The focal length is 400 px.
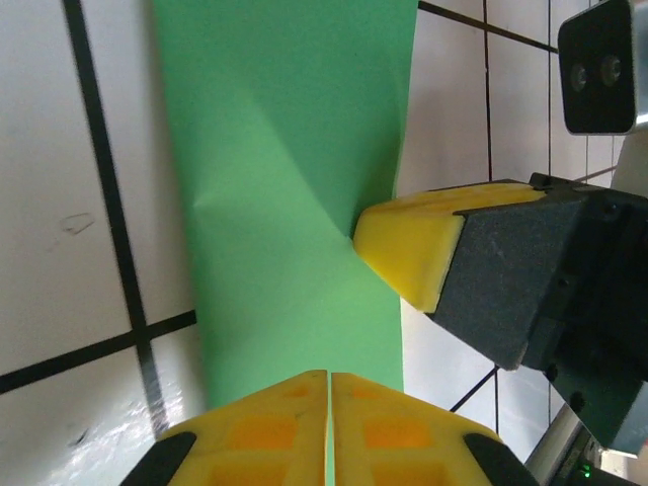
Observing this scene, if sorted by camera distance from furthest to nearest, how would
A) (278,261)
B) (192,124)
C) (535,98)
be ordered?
(535,98), (278,261), (192,124)

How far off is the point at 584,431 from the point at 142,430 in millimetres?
438

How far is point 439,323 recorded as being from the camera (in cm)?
12.8

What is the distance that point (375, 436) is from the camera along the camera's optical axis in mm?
70

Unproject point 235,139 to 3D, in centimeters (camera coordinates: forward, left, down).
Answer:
(11.5, 2.5, -3.0)

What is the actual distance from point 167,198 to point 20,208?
0.031 m

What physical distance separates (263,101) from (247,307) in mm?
62

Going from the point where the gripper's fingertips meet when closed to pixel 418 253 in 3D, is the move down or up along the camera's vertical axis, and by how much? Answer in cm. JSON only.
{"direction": "up", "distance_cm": 3.2}

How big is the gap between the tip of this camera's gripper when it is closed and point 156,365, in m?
0.046

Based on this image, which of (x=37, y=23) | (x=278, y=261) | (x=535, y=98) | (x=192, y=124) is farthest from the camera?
(x=535, y=98)

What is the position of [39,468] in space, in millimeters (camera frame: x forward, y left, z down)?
(87, 62, 49)

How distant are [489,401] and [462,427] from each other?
8.31 inches

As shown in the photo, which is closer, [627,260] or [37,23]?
[37,23]

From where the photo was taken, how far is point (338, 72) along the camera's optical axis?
5.48 inches

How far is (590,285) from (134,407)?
13.9cm

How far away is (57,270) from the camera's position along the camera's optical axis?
3.43 inches

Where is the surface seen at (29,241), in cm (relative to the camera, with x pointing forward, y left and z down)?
(8.3, 6.1, -0.1)

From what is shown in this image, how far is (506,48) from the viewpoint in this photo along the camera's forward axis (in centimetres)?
23.2

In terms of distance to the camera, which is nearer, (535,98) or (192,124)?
(192,124)

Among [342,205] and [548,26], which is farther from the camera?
[548,26]

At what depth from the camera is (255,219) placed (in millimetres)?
122

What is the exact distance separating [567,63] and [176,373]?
169 mm

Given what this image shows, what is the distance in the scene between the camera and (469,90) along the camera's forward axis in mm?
205

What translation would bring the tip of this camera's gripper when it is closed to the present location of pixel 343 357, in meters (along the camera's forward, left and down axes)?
(0.059, -0.007, 0.009)

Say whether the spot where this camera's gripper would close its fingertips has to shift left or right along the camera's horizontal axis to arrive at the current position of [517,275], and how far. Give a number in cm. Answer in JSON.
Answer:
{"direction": "right", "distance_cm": 5.8}

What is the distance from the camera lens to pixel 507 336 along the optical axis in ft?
0.419

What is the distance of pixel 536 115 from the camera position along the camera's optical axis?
270mm
